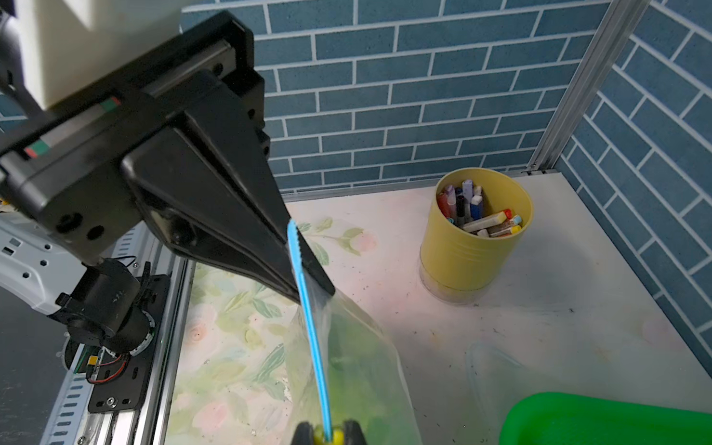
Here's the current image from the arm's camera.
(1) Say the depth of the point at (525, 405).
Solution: Estimated at 33.2 cm.
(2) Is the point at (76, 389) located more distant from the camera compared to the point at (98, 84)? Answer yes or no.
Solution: yes
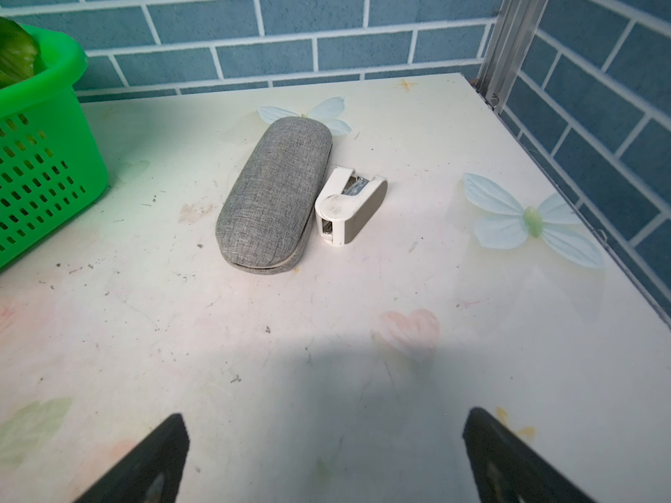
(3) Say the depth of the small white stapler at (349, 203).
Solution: Estimated at 20.4 cm.
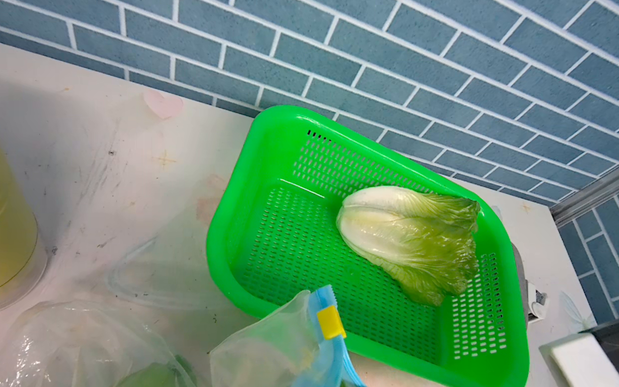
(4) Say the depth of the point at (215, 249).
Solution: Estimated at 29.3 cm.
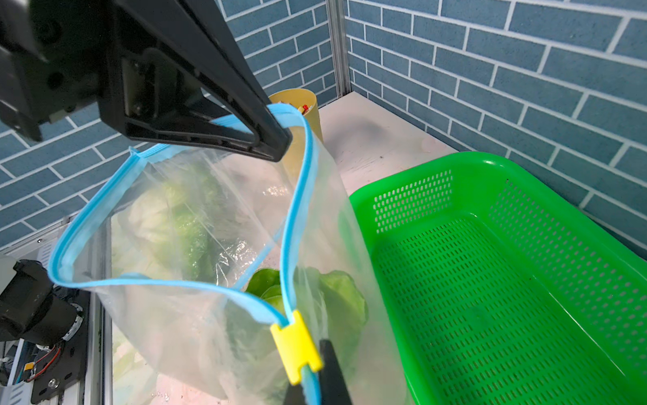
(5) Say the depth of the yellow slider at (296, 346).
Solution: Estimated at 8.0 cm.
